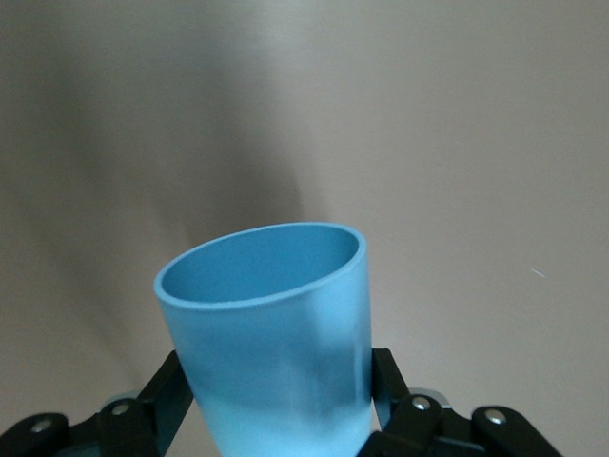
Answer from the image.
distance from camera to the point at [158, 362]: 23.0 cm
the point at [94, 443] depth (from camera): 9.8 cm
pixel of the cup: [275, 323]
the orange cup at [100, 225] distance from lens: can't see any orange cup
